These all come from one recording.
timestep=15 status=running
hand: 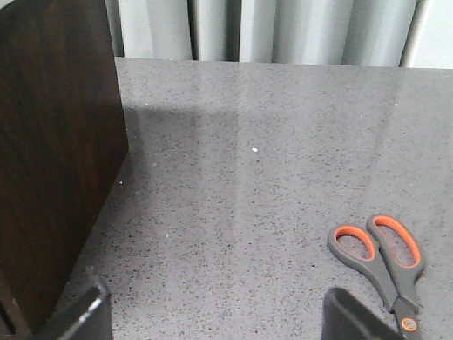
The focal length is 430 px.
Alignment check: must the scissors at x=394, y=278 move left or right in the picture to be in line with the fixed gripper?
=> Left
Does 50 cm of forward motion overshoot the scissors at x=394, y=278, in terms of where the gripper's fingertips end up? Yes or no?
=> Yes
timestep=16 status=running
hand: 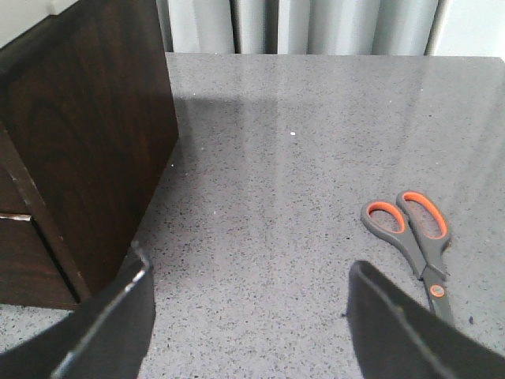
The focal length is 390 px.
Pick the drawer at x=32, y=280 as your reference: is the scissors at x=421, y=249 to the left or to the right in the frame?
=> Right
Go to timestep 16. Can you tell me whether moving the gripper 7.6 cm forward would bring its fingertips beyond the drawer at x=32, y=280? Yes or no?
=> No
